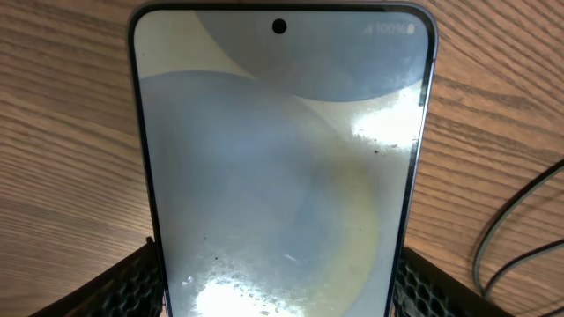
Judging by eye, the small rectangular smartphone at (283, 87) is 0.07 m from the camera.
To aim the arm at the small rectangular smartphone at (283, 87), jog it 0.00 m right and 0.06 m up.
